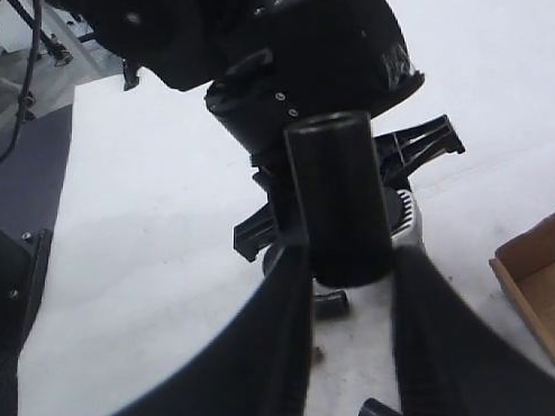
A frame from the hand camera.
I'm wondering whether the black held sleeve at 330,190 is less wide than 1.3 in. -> Yep.
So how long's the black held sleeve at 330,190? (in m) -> The true length of the black held sleeve at 330,190, not its pixel size, is 0.036 m.
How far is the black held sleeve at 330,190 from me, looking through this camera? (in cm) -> The distance from the camera to the black held sleeve at 330,190 is 11.1 cm.
